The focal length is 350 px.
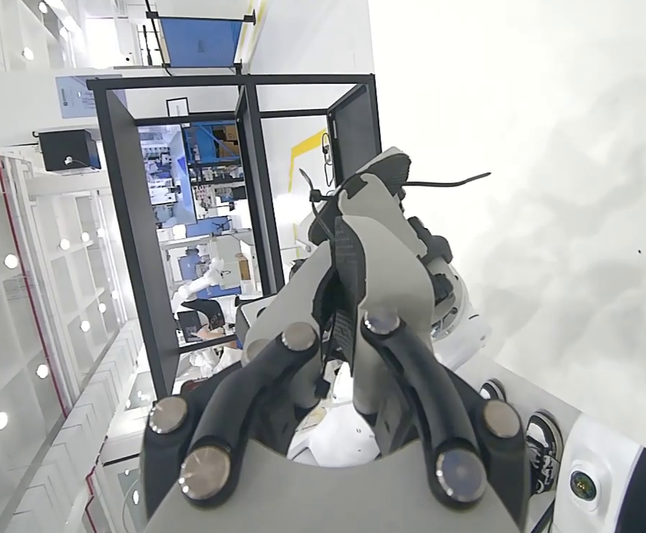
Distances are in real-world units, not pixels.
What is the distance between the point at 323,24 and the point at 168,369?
205.2cm

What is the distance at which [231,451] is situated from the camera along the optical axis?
66 millimetres

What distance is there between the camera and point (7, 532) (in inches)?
122.29

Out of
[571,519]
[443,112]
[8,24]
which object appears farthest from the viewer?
[8,24]

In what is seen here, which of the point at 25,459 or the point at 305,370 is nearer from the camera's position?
the point at 305,370

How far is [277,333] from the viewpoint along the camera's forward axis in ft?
0.308

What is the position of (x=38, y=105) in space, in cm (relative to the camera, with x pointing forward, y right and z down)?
(301.1, -262.5, -144.1)

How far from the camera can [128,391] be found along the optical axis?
4938 mm

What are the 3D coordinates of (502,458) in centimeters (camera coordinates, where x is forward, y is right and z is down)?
(6.6, 3.3, 3.6)

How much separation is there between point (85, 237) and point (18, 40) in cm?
248.0

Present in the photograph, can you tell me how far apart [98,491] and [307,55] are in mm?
5387

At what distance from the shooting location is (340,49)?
1783 millimetres

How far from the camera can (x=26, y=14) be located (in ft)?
11.852

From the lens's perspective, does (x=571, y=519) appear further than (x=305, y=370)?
Yes

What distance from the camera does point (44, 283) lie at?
13.585ft

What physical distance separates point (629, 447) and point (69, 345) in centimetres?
535.3

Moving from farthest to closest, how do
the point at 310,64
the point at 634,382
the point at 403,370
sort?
1. the point at 310,64
2. the point at 634,382
3. the point at 403,370

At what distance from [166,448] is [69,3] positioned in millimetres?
6014

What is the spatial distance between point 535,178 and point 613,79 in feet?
0.336

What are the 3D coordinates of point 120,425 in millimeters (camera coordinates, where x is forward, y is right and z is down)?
(4755, -2587, 2029)

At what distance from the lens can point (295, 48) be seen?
2455mm

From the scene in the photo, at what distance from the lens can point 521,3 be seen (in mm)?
257

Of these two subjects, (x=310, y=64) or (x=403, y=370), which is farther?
(x=310, y=64)
